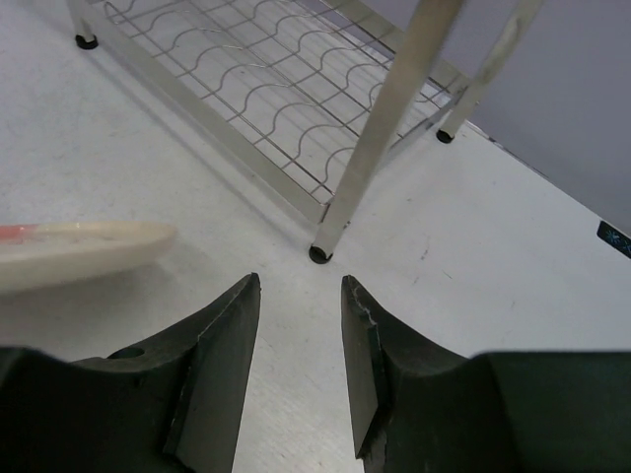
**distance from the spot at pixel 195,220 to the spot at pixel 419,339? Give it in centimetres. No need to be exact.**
About 32 cm apart.

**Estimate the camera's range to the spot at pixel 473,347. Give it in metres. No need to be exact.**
Somewhere near 0.37 m.

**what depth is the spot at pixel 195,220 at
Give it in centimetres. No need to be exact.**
Estimated at 37 cm.

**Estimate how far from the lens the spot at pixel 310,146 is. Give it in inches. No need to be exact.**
About 18 in from the camera.

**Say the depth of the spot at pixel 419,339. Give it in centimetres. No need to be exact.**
About 9 cm from the camera.

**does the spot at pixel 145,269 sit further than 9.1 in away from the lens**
yes

